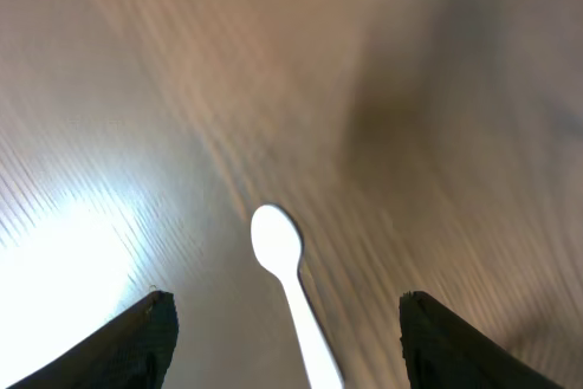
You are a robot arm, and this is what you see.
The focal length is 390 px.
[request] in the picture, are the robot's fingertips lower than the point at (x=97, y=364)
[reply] no
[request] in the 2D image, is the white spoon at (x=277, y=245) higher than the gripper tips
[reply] yes
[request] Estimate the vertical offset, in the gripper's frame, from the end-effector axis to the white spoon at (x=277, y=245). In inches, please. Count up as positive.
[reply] -3.8
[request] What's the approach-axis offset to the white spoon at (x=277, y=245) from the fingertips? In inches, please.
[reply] 6.3
